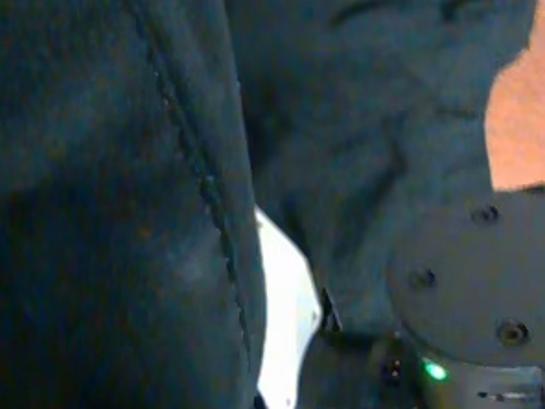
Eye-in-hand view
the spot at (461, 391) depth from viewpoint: 16.7 cm
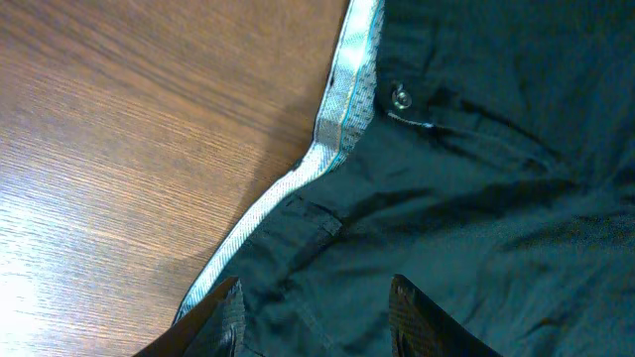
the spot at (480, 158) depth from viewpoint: 27.6 cm
